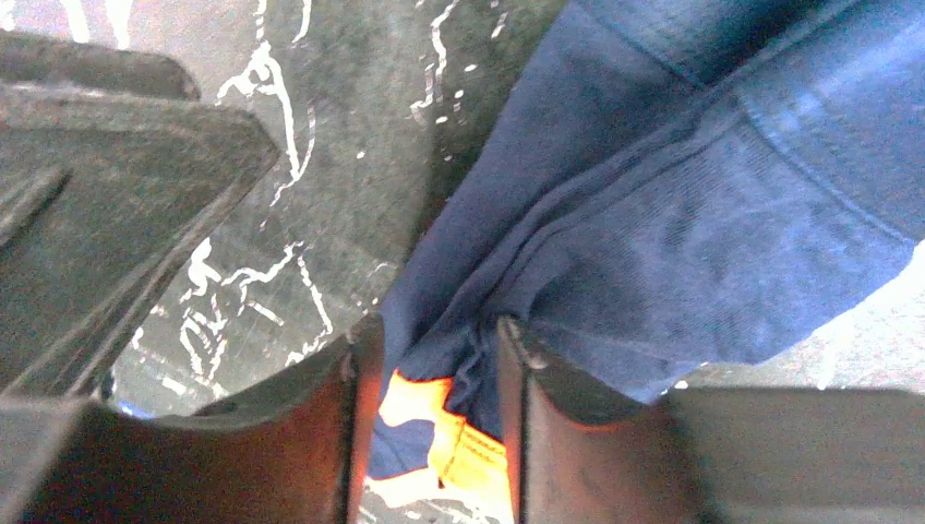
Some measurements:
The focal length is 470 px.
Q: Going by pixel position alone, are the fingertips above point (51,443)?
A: yes
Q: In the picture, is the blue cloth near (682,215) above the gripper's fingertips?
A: yes
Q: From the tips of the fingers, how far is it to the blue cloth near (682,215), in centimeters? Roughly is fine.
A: about 8 cm
